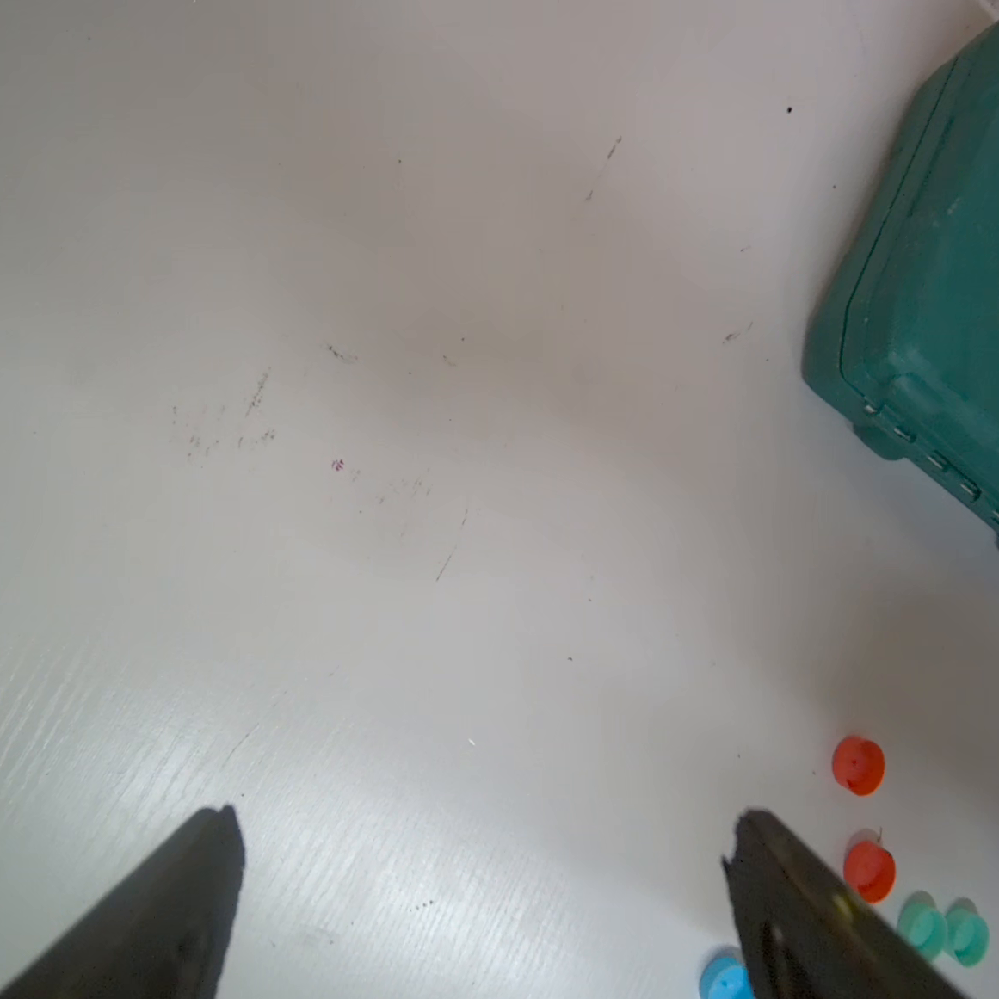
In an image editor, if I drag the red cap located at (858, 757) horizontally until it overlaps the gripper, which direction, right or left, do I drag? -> Left
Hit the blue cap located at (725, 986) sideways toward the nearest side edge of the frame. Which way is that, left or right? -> Right
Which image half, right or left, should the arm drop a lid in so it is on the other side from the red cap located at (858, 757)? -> Left
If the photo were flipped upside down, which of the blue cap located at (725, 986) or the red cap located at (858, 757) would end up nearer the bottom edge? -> The red cap
